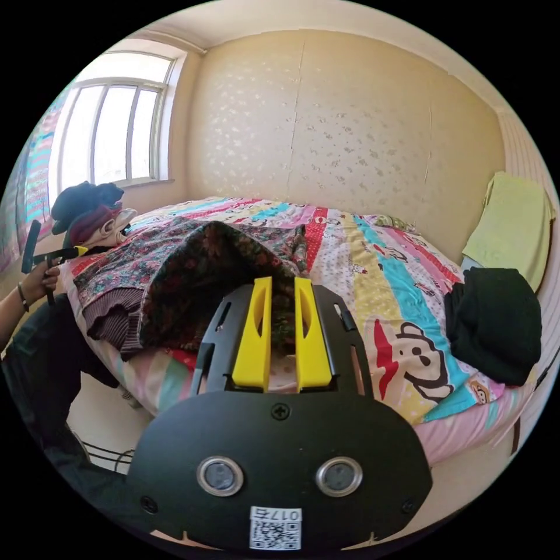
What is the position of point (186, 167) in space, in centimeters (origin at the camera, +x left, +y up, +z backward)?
(119.7, 155.1, -159.8)

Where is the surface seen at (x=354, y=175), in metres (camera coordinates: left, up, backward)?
(-0.718, 1.054, -1.250)

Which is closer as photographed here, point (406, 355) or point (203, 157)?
point (406, 355)

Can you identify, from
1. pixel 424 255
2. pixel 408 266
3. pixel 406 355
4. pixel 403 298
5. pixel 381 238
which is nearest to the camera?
pixel 406 355

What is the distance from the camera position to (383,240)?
82.3 centimetres

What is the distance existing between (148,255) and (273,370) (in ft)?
1.381

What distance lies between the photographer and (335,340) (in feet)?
0.243

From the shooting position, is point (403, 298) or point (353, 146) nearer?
point (403, 298)

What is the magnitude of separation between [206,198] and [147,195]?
68.8 cm

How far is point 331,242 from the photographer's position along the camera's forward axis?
611mm

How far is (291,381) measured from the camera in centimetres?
16.6

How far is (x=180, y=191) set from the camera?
166.5cm

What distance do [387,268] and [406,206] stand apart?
4.429 feet

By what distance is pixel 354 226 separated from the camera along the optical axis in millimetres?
1054

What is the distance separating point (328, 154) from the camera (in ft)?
3.994

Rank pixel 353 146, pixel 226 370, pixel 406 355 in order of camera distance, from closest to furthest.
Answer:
1. pixel 226 370
2. pixel 406 355
3. pixel 353 146

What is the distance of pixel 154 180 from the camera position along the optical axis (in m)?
1.321

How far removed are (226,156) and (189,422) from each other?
7.041 ft

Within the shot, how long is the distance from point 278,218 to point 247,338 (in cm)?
100.3

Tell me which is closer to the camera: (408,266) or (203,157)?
(408,266)

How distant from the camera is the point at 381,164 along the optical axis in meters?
1.107

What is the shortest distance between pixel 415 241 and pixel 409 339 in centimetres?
111.5

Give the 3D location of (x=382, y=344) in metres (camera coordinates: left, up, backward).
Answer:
(-0.167, -0.093, -0.223)
